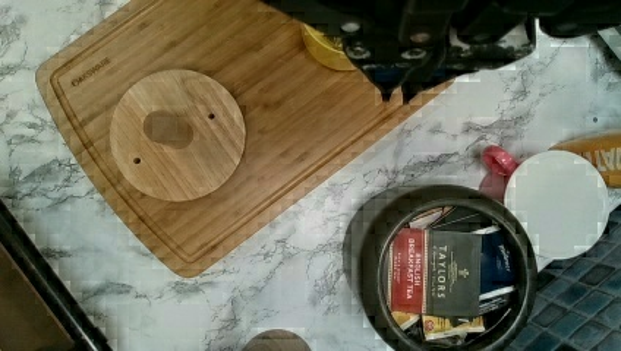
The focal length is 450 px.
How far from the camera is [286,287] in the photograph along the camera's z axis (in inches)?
20.84

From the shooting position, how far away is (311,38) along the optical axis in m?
0.473

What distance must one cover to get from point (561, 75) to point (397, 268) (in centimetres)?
34.2

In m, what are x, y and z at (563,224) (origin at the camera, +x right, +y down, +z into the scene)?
(0.253, 0.055, 0.468)

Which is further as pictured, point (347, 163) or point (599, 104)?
point (599, 104)

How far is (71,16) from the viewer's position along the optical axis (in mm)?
533

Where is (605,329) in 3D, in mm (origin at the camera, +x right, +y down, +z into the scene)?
(260, 143, 407)

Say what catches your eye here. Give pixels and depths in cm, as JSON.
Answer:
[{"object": "bamboo cutting board", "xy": [281, 126], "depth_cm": 51.8}]

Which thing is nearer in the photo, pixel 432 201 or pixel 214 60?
pixel 432 201

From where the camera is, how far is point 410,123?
0.543 m

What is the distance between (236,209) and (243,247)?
0.162ft

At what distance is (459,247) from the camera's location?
1.335 ft

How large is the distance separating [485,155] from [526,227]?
9.1cm

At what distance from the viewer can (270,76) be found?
0.519 metres

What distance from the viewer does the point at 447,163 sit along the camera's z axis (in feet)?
1.784

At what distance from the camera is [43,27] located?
531 mm

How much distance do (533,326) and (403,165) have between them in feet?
0.718
